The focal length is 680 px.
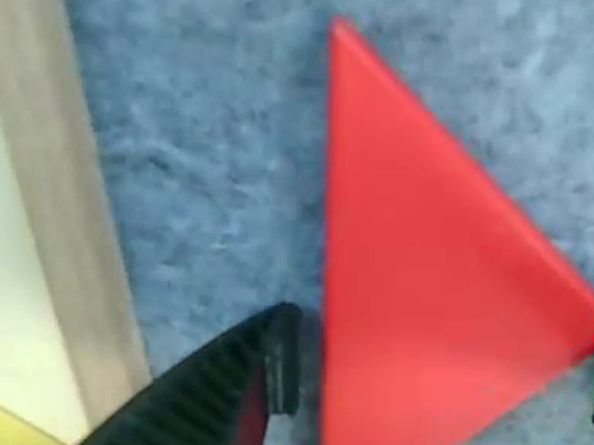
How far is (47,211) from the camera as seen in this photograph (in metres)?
0.107

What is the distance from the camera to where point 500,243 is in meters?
0.100

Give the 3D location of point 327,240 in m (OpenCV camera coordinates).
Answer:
(0.005, 0.003, 0.102)

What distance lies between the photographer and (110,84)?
0.348 feet

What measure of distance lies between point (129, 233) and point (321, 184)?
34 mm

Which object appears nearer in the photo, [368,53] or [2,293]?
[368,53]

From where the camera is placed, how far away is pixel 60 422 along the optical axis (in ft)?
0.436

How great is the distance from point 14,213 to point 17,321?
2.1cm

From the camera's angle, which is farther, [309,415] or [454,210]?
[309,415]

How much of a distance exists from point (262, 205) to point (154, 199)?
0.018 metres

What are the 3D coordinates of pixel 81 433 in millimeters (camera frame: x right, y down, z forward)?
(-40, 40, 134)

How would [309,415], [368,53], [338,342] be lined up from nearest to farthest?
[368,53] < [338,342] < [309,415]

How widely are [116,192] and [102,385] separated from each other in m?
0.033

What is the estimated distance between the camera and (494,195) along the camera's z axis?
0.320 ft

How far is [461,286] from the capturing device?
0.339 feet

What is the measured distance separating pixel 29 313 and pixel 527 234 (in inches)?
3.34

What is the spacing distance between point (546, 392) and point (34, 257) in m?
0.093

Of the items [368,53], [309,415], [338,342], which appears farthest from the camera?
[309,415]

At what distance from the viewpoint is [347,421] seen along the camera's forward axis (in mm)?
117

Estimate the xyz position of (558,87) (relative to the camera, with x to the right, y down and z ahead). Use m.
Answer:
(0.039, -0.020, 0.100)

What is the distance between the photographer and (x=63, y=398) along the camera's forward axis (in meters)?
0.131

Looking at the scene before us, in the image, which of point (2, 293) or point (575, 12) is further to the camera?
point (2, 293)

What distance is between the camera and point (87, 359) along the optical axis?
0.389ft
